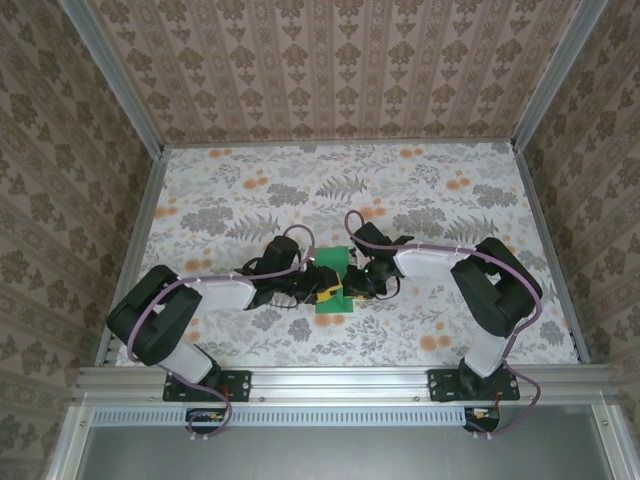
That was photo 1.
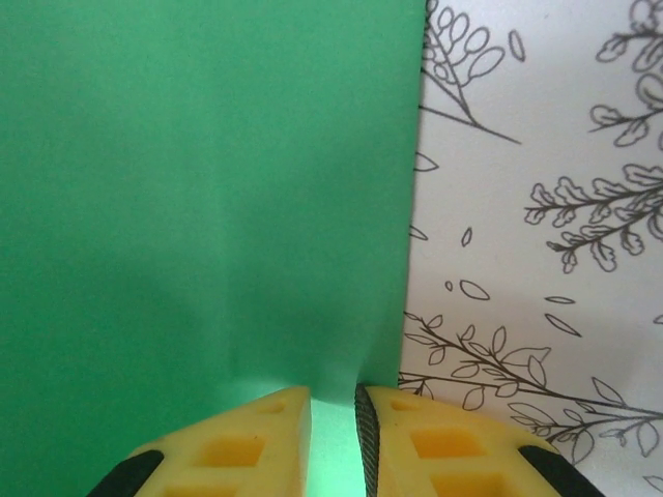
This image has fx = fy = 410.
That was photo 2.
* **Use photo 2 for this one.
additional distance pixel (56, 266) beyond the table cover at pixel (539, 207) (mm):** 51
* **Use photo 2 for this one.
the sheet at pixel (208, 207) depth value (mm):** 89
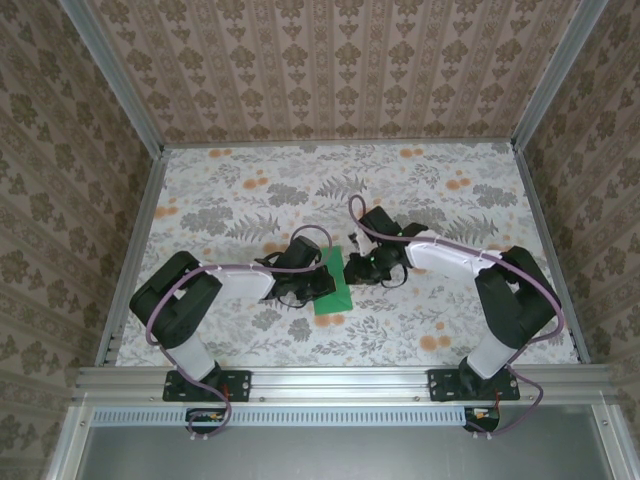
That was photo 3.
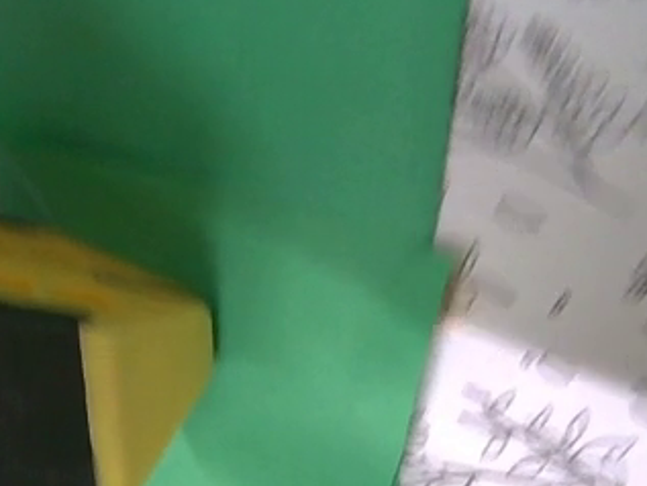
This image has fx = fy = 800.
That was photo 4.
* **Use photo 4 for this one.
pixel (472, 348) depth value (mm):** 129
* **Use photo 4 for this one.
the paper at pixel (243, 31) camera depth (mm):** 134
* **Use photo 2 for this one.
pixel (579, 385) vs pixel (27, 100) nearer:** pixel (579, 385)
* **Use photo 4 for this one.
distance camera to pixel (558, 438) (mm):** 126
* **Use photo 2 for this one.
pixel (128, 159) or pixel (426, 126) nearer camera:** pixel (426, 126)
